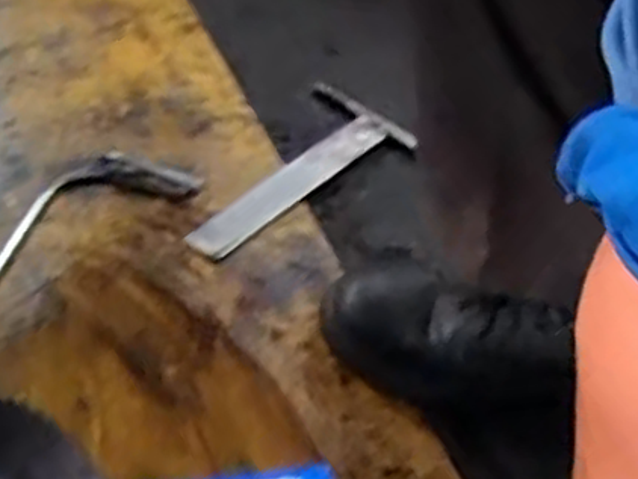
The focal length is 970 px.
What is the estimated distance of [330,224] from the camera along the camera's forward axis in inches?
33.04

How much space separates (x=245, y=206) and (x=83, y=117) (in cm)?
19.7

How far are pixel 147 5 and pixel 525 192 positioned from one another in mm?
603

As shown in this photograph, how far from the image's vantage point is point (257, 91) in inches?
37.84

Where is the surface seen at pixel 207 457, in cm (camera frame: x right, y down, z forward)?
(-7.7, 15.1, 67.1)

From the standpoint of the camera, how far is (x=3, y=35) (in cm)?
99.6

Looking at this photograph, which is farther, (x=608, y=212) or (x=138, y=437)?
(x=138, y=437)

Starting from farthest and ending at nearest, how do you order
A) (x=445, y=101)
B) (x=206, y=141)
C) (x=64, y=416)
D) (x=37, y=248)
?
(x=206, y=141) > (x=37, y=248) > (x=64, y=416) > (x=445, y=101)

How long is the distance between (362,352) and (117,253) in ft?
0.737

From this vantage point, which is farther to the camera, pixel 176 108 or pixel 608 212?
pixel 176 108

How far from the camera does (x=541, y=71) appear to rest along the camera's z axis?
0.537 metres

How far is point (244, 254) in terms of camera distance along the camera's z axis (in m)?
0.792

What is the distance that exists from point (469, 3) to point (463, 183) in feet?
0.398

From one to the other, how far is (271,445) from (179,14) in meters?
0.545

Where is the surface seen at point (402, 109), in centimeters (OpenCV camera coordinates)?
(7.9, -12.4, 92.6)

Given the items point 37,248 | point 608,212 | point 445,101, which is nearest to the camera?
point 608,212

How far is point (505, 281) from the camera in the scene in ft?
2.126

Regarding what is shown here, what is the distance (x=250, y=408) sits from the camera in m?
0.698

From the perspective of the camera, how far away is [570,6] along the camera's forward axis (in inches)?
20.33

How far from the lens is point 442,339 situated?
0.690 m

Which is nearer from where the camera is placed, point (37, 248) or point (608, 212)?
point (608, 212)

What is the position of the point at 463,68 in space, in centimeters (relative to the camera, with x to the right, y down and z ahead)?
(8.1, -9.7, 55.6)

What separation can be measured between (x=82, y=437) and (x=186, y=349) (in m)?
0.108
